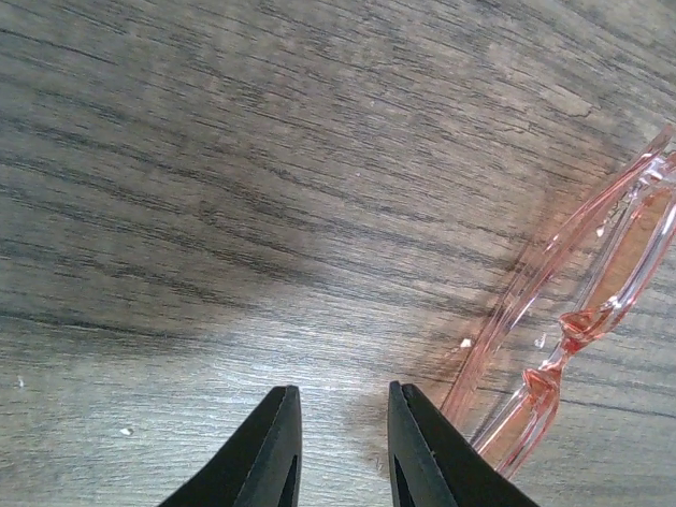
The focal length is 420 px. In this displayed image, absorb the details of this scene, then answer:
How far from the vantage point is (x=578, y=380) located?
0.170 m

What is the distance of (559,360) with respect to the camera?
16.4 centimetres

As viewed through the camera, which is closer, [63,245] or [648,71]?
[63,245]

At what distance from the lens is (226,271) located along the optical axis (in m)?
0.118

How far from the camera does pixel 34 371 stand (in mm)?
108

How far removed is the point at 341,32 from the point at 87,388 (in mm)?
118

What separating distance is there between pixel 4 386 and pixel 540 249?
0.167 meters

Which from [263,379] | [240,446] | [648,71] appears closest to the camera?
[240,446]

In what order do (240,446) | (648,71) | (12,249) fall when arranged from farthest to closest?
(648,71) > (12,249) > (240,446)

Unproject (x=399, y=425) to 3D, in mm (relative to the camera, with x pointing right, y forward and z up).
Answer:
(12, 81, -33)

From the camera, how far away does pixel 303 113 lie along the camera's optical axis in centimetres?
11.5

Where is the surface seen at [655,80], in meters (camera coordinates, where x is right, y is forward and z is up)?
(0.115, 0.150, 0.063)

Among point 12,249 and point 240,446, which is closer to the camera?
point 240,446

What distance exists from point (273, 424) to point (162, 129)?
0.077m

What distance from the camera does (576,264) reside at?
0.512 feet

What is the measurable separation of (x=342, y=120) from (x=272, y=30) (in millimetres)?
29

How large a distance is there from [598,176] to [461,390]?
92 mm

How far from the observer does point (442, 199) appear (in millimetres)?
133

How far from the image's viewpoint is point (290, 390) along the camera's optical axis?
0.088 m

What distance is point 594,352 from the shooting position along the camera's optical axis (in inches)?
6.68

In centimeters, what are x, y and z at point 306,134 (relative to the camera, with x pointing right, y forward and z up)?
(-0.9, 11.7, 3.3)

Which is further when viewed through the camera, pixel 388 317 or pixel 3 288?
pixel 388 317

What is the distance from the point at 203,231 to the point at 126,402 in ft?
0.173
